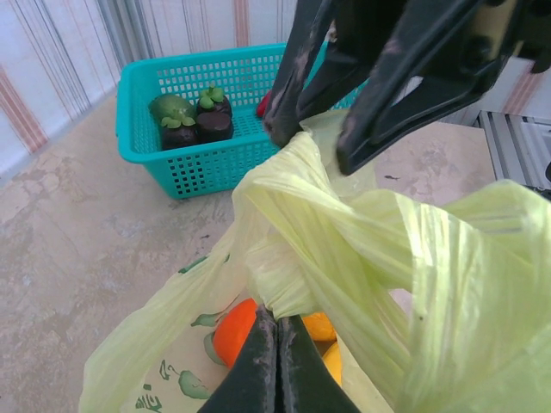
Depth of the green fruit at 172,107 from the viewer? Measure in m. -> 0.524m
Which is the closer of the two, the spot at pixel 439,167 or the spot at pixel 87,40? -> The spot at pixel 439,167
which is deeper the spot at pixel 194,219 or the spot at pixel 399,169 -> The spot at pixel 399,169
